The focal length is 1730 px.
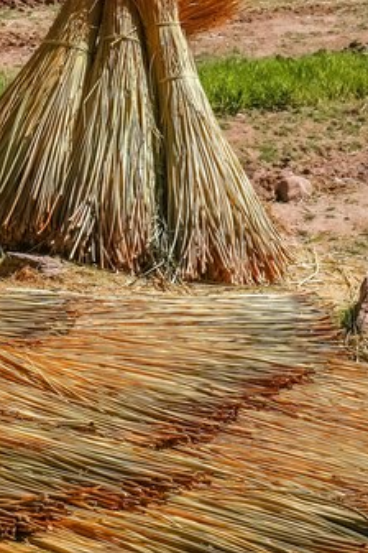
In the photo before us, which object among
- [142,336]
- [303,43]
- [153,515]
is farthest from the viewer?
[303,43]

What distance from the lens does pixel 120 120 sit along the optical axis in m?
5.46

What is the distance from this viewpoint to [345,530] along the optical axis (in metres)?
3.19

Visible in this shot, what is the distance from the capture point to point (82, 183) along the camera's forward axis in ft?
17.9

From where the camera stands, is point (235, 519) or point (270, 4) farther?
point (270, 4)

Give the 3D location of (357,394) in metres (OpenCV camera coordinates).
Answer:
(0.37, 0.25, 3.70)

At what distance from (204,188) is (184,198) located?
0.24 ft

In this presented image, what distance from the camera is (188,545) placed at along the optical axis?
10.1 feet

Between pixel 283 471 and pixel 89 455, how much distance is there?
378mm

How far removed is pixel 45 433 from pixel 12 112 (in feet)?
8.41

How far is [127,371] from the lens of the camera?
3.53 metres

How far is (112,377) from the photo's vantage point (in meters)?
3.49

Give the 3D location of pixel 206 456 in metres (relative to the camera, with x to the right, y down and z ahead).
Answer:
(0.04, 0.34, 3.31)

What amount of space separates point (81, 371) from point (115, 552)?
544mm

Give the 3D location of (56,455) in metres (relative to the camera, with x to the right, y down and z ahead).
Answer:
(-0.23, 0.33, 3.18)

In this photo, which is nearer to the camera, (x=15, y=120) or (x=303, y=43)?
(x=15, y=120)

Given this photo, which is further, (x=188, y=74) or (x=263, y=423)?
(x=188, y=74)

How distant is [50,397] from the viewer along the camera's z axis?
3.37m

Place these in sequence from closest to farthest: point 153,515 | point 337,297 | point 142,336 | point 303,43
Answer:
point 153,515
point 142,336
point 337,297
point 303,43

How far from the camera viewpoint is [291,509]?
3.18 metres

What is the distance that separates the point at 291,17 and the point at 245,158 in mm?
3868

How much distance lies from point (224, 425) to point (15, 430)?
0.45 metres

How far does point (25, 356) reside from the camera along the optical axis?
3496 millimetres
